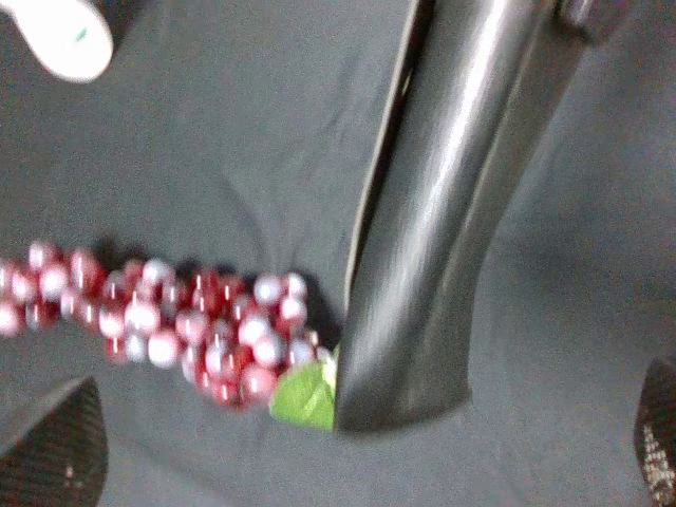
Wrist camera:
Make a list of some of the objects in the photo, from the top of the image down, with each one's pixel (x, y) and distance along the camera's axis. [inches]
1. white plastic spoon: [72, 39]; 18.4 in
2. black plastic handle: [491, 75]; 5.3 in

